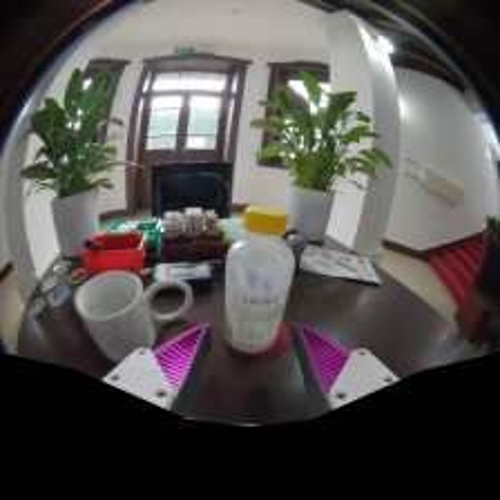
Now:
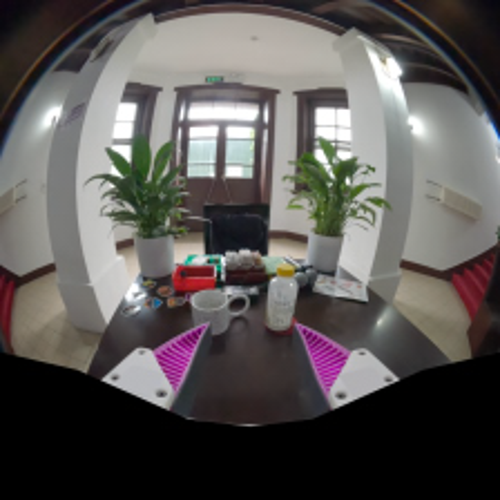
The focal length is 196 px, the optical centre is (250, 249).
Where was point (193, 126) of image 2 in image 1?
[156, 97]
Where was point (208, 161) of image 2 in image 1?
[169, 132]
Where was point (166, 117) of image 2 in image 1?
[130, 88]
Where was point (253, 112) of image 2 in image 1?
[221, 83]
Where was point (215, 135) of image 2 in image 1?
[179, 105]
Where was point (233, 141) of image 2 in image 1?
[197, 112]
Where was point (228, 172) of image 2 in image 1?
[190, 143]
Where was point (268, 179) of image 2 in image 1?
[233, 150]
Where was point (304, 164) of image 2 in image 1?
[282, 97]
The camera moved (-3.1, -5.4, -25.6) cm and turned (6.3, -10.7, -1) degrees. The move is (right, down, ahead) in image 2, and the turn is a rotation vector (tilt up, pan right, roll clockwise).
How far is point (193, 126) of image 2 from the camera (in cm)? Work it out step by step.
Same point in image 1: (156, 97)
Lens distortion: too large to triangulate
Estimated depth ≈ 306.7 cm
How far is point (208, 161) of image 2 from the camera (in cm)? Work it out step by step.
Same point in image 1: (169, 132)
Lens distortion: too large to triangulate
Estimated depth ≈ 343.1 cm
